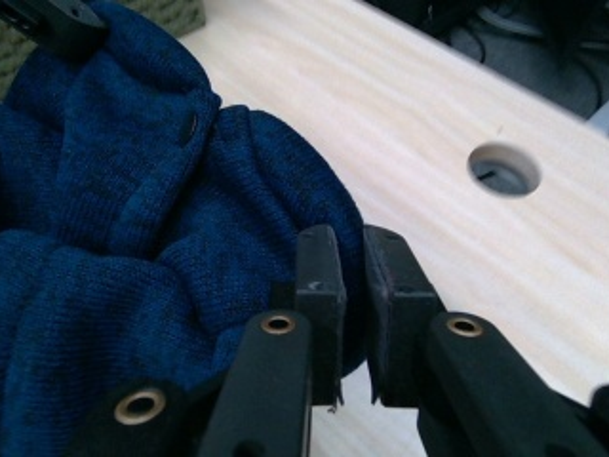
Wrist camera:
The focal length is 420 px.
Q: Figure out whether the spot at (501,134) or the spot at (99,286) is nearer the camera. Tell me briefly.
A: The spot at (99,286) is nearer.
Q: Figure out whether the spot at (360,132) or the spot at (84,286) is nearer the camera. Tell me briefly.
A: The spot at (84,286) is nearer.
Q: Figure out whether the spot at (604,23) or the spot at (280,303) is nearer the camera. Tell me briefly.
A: The spot at (280,303) is nearer.
